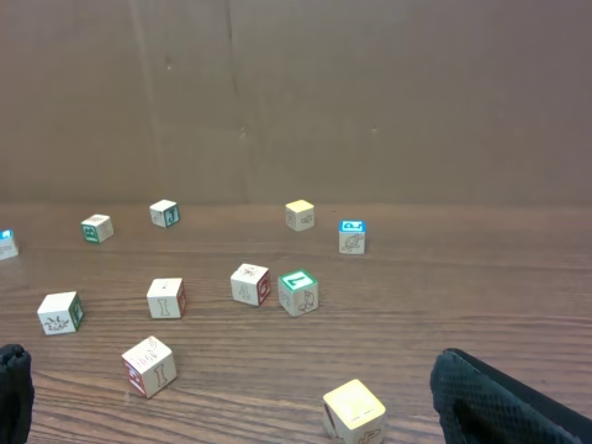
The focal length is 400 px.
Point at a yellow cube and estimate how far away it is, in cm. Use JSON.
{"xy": [353, 418], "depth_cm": 24.9}
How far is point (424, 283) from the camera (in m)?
0.411
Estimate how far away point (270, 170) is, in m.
0.608
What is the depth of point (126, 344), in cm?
37.2
